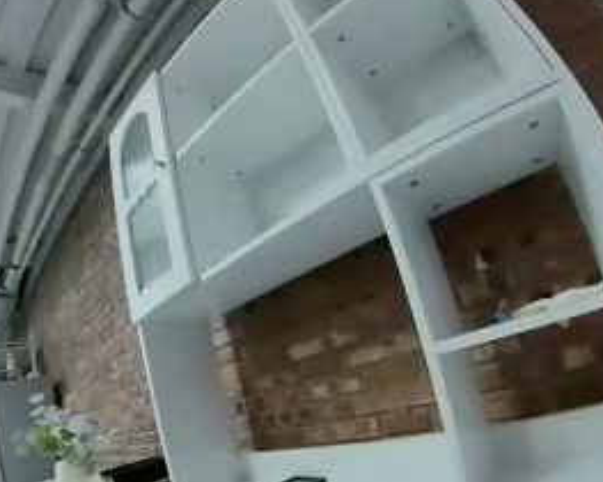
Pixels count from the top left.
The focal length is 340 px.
Query: Estimate how far from the lens point (168, 428) is. I need it in centimeters. Just the number.
Result: 74.5
Query: Work out which of point (555, 203) and point (273, 152) is closer to the camera.
Result: point (555, 203)
Query: How far is it from point (81, 115) over to point (42, 166), in centimeters? Just the number.
Result: 66.5
Query: Say which is more distant from the camera: point (42, 166) or point (271, 327).
Result: point (42, 166)
Query: Point (290, 152) is how far from the camera, in centimeters? Just the number.
Result: 92.8
